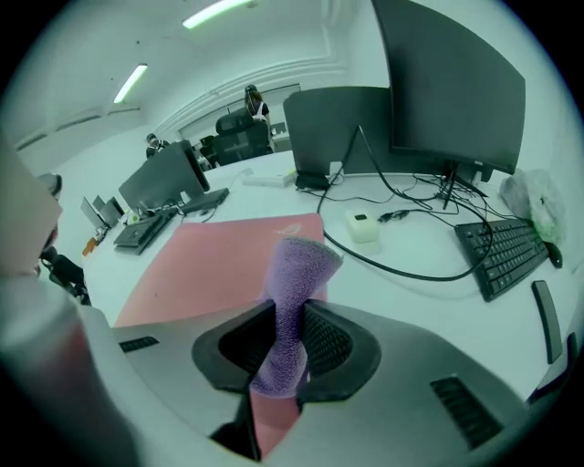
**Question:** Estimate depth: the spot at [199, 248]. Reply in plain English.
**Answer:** Estimated at 283mm.

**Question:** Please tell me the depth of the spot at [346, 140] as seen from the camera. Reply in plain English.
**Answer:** About 318mm.

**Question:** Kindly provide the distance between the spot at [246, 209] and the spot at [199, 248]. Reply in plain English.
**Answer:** Looks like 161mm.

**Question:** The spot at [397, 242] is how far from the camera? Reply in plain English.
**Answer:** I'd estimate 199mm.

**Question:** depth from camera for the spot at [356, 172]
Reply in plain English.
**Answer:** Looks like 376mm.

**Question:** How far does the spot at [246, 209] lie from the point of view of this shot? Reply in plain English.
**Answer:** Looks like 374mm.

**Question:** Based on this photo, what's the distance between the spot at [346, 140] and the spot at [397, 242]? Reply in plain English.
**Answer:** Estimated: 289mm.

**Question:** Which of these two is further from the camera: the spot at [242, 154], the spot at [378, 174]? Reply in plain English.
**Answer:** The spot at [242, 154] is farther.

